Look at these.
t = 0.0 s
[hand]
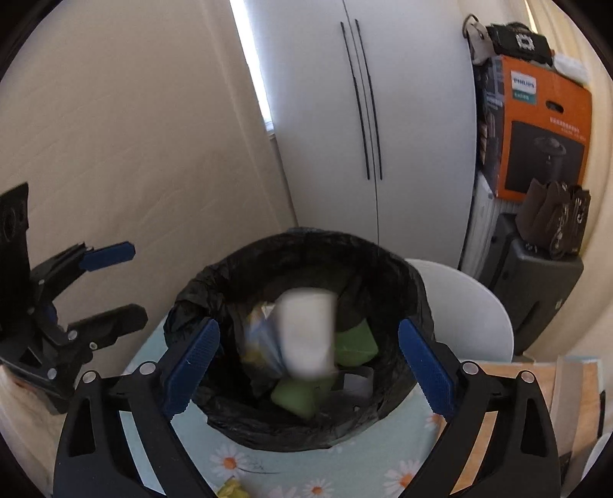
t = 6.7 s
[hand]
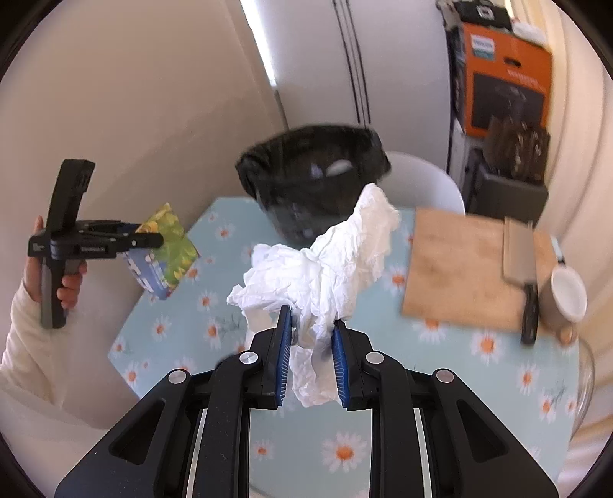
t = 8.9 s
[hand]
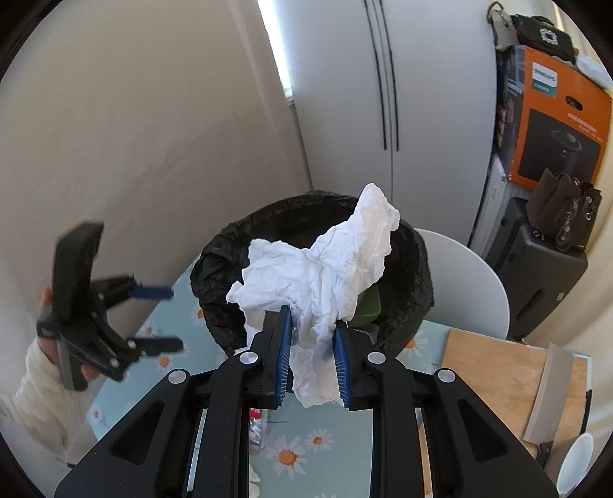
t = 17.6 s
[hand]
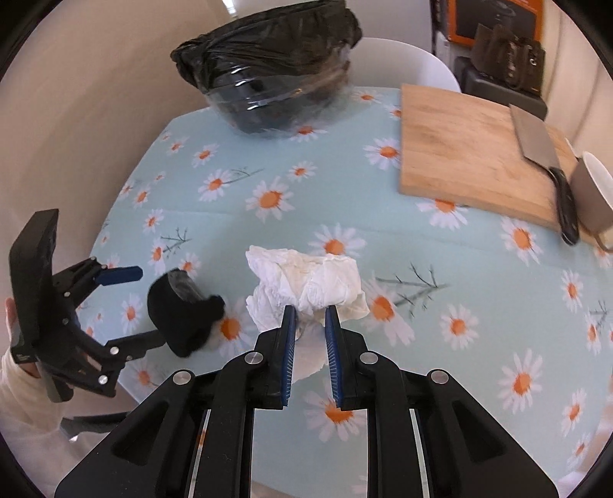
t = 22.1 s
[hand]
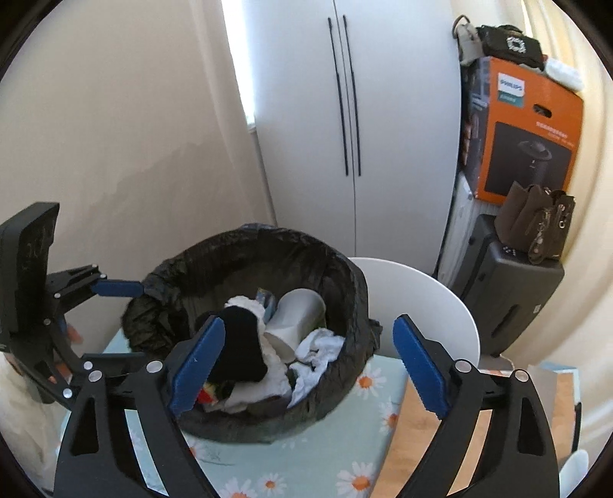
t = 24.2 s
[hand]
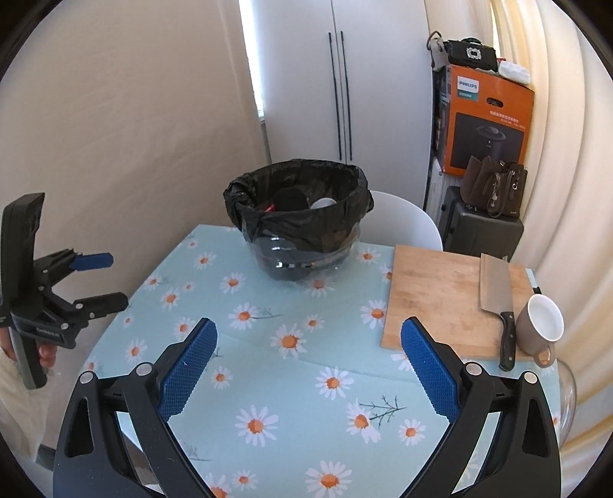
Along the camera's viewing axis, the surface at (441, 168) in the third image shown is 95.0 cm out.
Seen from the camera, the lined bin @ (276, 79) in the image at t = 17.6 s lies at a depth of 21.7 cm.
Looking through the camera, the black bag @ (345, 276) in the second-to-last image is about 22.0 cm away.
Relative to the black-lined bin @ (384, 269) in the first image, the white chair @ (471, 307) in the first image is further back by 6.4 cm.
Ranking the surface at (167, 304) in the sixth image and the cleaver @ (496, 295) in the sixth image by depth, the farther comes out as the surface at (167, 304) in the sixth image.
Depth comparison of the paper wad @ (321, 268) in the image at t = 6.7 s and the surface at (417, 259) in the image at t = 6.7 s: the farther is the surface at (417, 259) in the image at t = 6.7 s.
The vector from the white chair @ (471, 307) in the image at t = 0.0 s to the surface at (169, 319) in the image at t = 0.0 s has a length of 42.8 cm.
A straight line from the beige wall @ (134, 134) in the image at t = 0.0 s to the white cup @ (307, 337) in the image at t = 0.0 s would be 56.9 cm long.
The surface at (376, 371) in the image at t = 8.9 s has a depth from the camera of 6.7 cm.
